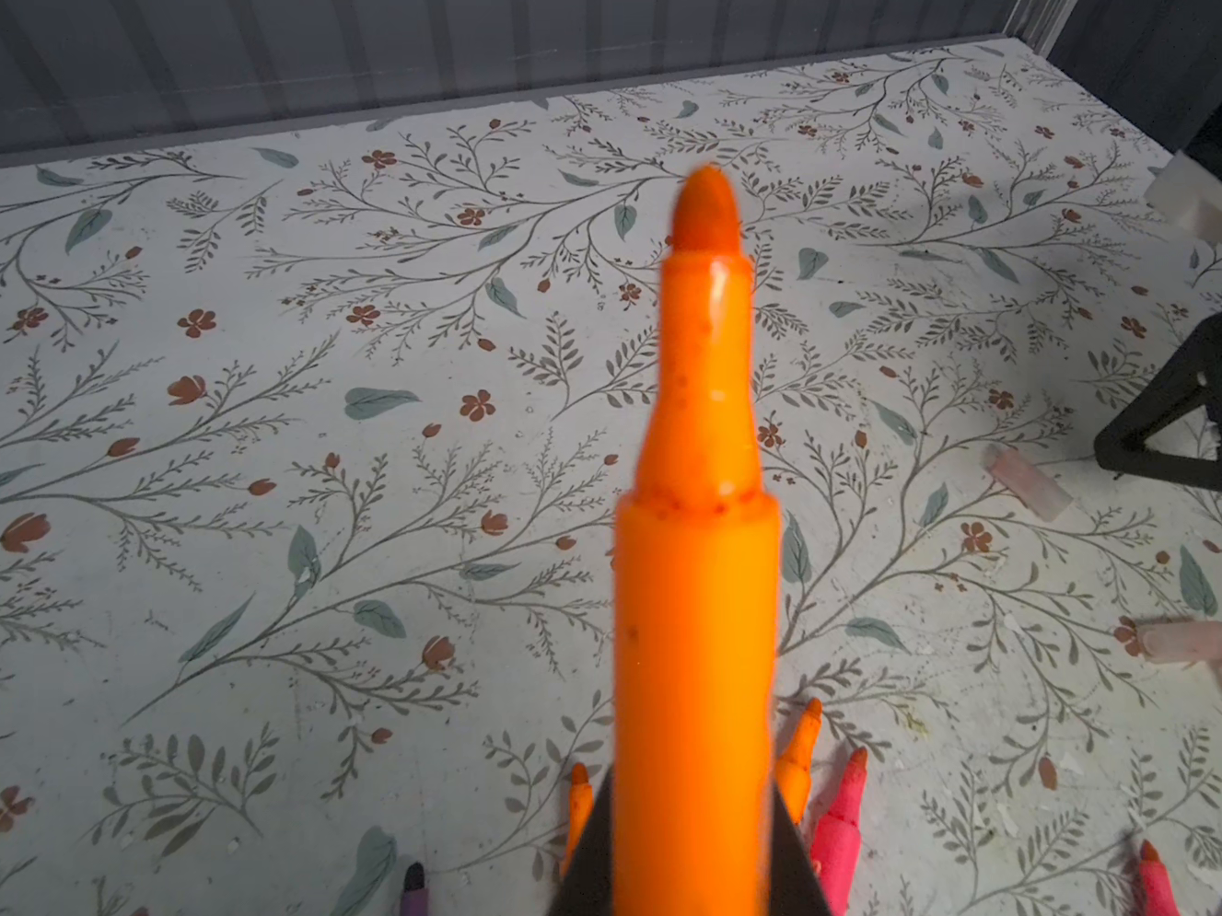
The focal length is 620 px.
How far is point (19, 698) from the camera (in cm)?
20.9
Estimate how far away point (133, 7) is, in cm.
35.4
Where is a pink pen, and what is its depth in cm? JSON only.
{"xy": [839, 829], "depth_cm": 20.8}
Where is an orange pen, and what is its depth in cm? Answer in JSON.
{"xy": [697, 518], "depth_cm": 5.2}
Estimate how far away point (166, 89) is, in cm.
38.7
